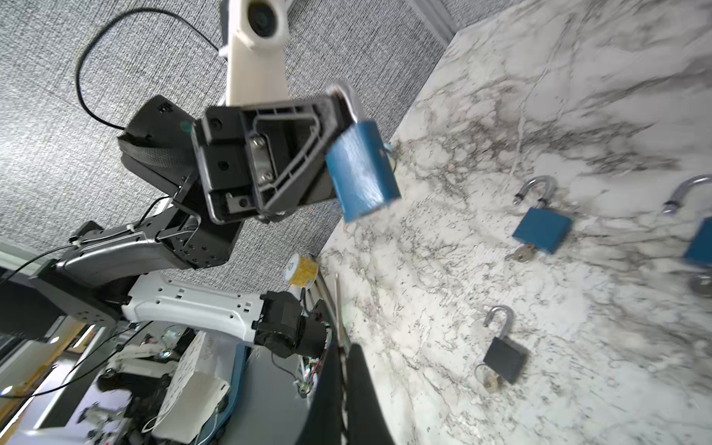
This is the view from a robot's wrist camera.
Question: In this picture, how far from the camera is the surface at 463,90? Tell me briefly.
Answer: 54.5 centimetres, roughly.

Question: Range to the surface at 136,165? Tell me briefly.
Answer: Close to 21.4 centimetres.

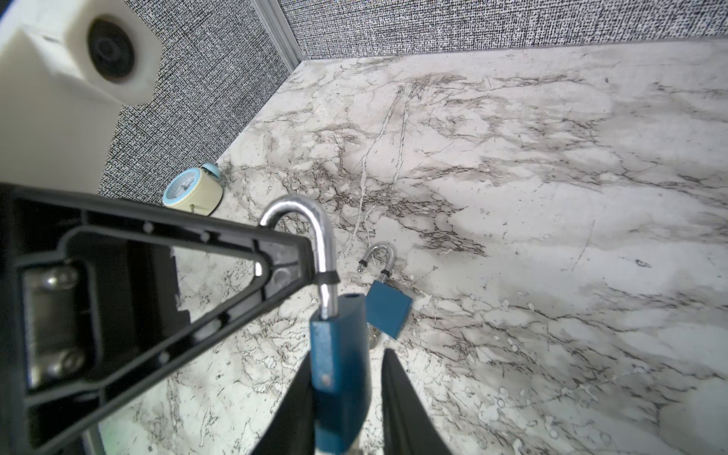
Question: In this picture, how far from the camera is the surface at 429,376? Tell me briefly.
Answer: 21.9 centimetres, roughly.

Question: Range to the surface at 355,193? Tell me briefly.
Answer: Close to 35.8 centimetres.

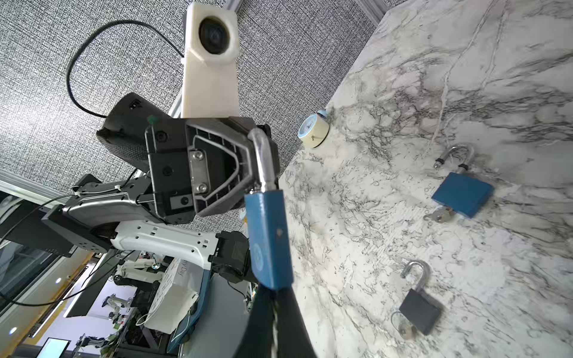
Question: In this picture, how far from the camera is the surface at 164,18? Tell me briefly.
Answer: 55.3 centimetres, roughly.

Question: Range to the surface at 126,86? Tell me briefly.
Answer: Close to 58.0 centimetres.

